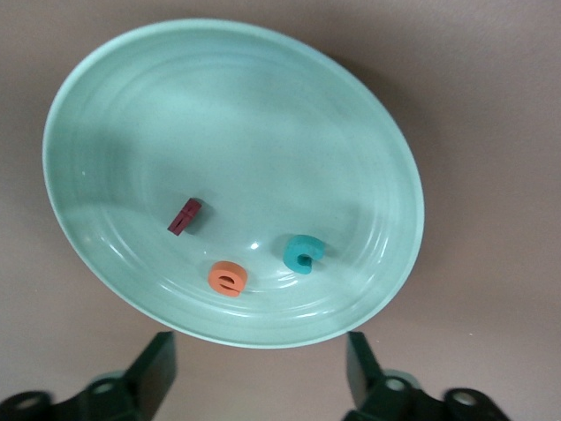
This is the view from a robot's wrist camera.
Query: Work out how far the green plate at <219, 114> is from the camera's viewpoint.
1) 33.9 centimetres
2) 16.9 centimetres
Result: 2
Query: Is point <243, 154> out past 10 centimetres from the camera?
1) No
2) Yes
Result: 2
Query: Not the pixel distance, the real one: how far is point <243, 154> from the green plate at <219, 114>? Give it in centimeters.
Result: 2.4 centimetres
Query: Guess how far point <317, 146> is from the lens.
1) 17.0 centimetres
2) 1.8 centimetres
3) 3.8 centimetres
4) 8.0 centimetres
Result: 1
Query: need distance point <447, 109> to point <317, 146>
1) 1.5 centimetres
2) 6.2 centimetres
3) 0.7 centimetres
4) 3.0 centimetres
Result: 2
